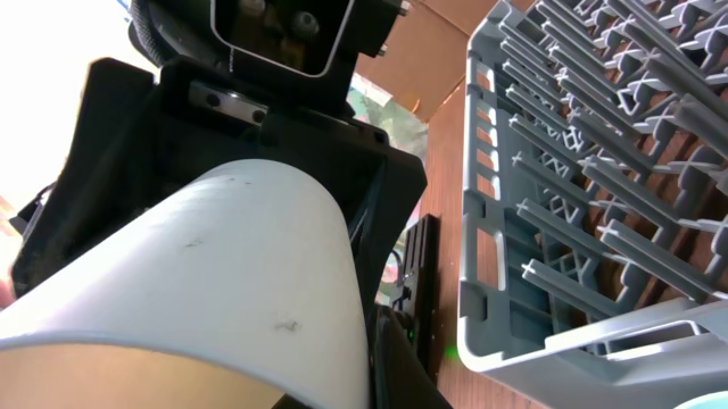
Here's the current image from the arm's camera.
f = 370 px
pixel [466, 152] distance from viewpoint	366 mm
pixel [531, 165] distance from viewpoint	297 mm
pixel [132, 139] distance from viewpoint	128 mm
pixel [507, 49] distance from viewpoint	438 mm
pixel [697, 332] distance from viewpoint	163 mm
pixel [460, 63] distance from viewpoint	755 mm
